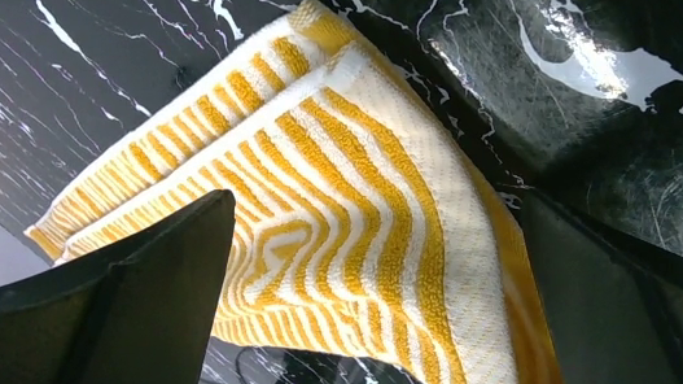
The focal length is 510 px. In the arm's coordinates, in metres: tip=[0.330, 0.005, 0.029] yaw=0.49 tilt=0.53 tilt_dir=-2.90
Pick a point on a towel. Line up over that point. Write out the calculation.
Towel: pixel (376, 248)
Where the gripper would land: (395, 175)
Gap right in the image: about -0.001 m
Gap up in the image: about -0.025 m
Image right, in the arm's axes = (cos(yaw), sin(yaw)) = (cos(0.49), sin(0.49)) = (0.882, 0.471)
Image up, in the arm's axes = (-sin(yaw), cos(yaw)) = (-0.471, 0.882)
Move = gap right * image right + gap up * image up = -0.001 * (0.882, 0.471) + (-0.025) * (-0.471, 0.882) = (0.011, -0.023) m
Target = tip + move = (0.330, 0.005) + (0.011, -0.023) = (0.341, -0.018) m
Length of the move = sqrt(0.011^2 + (-0.023)^2) = 0.025 m
Lined up before the move (within 0.02 m)? 0.025 >= 0.02, so no
